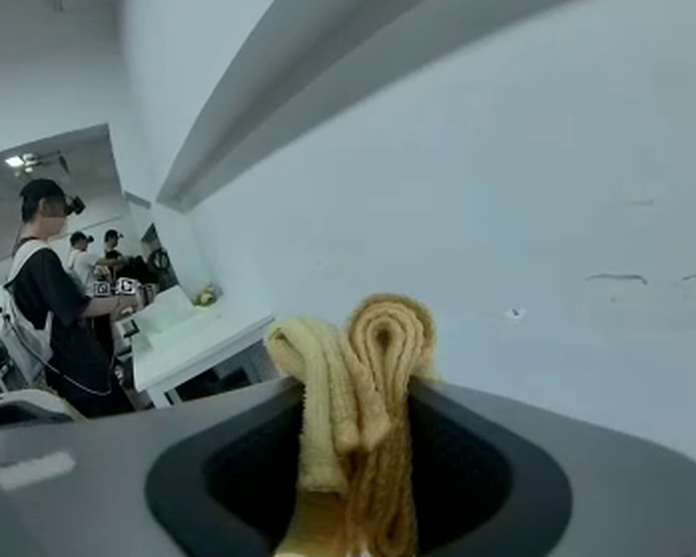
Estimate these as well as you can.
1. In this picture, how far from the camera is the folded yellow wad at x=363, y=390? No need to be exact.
10 centimeters
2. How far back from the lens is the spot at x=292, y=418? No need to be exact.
9 centimeters
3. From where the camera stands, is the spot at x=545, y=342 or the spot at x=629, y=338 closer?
The spot at x=629, y=338
